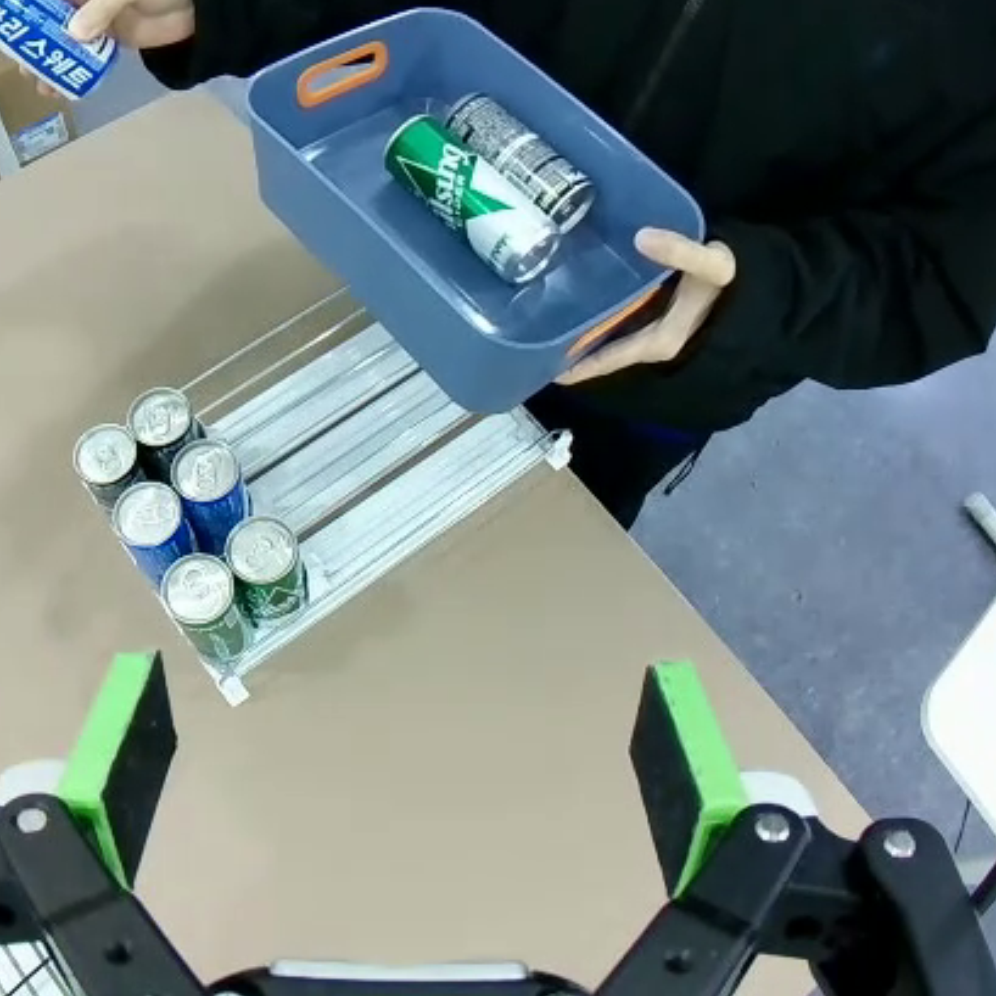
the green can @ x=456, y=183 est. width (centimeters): 5.0
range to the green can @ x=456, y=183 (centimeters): 57.0
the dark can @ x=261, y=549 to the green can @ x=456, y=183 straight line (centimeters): 28.8
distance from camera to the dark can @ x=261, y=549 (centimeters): 61.9
